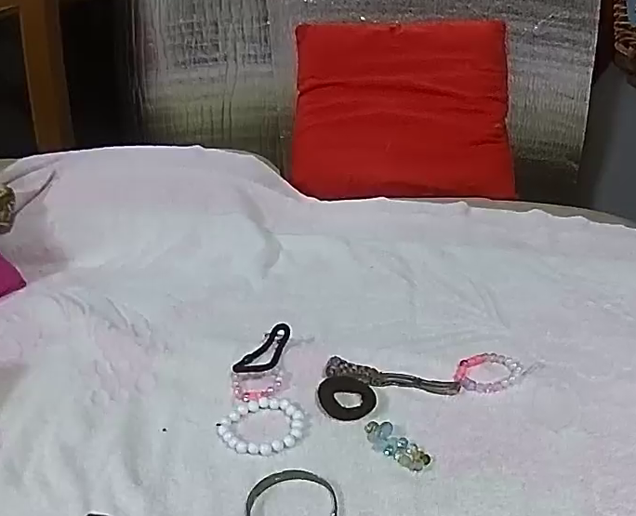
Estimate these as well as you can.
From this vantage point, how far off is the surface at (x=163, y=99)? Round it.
125 centimetres.
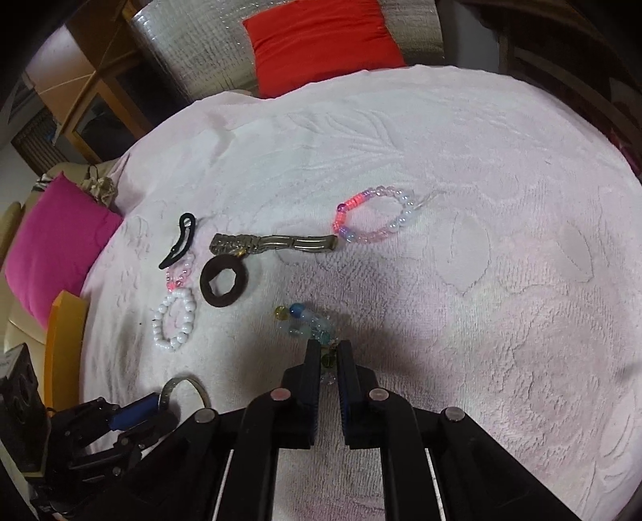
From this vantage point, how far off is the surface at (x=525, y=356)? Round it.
10 centimetres.
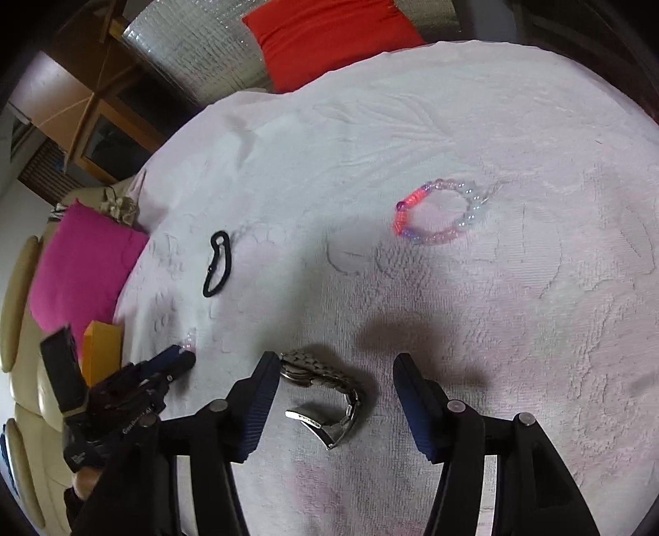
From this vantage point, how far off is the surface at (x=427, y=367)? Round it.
12 centimetres.
